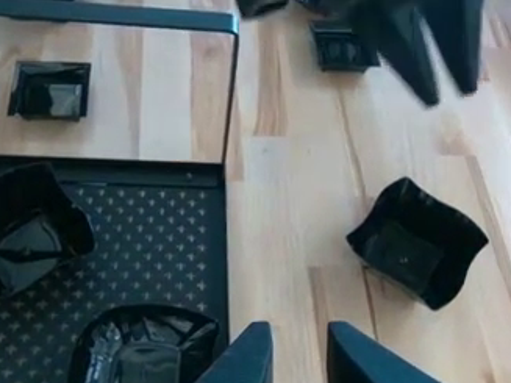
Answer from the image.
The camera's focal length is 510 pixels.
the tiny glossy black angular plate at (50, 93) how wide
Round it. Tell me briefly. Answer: About 0.06 meters.
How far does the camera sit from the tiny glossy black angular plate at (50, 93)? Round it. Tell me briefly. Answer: Estimated at 0.43 meters.
